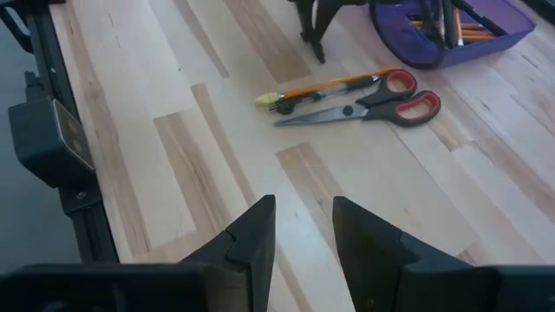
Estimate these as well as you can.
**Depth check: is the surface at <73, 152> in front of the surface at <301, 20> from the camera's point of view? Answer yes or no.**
yes

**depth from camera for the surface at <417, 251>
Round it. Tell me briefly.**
Looks like 6 cm.

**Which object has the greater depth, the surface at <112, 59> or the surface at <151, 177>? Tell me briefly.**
The surface at <112, 59> is further away.

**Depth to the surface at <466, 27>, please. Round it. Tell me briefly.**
It's roughly 42 cm from the lens.

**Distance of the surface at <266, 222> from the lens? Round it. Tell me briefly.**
Depth: 8 cm.

